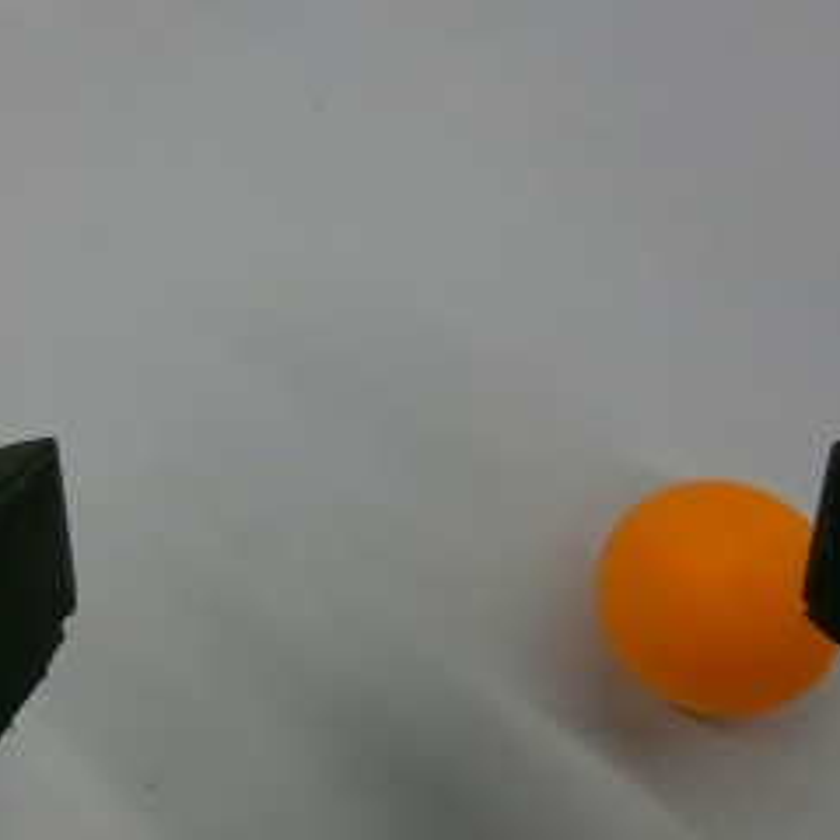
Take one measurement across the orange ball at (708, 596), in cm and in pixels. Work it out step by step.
Physical span ~ 3.8 cm
Edges: (684, 485), (736, 717)
Span in pixels = sqrt((736 - 684)**2 + (717 - 485)**2) = 238 px
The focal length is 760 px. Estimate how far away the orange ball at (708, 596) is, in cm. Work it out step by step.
Distance from the camera = focal length * physical span / span in pixels = 760 * 3.8 / 238 = 12.1 cm
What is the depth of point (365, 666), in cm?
14.7
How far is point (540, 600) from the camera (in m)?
0.15
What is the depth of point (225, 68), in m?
0.25
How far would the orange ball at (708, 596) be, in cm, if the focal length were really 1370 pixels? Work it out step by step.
Distance from the camera = focal length * physical span / span in pixels = 1370 * 3.8 / 238 = 21.9 cm
